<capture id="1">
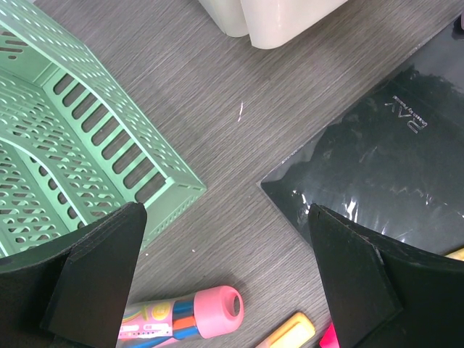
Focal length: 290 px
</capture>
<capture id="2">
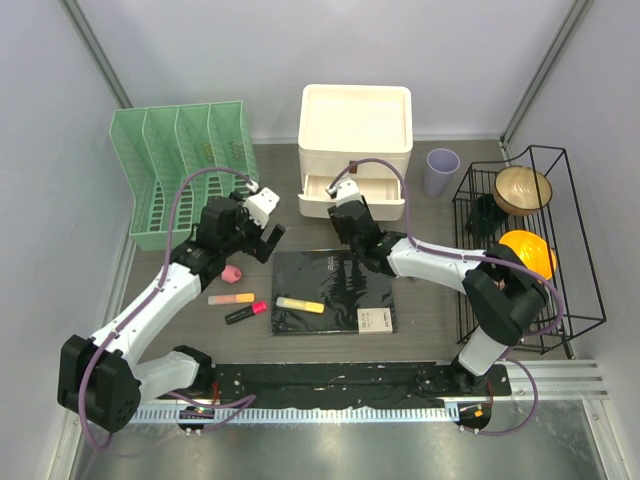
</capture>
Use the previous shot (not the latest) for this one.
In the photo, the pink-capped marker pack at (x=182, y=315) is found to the left of the gripper.
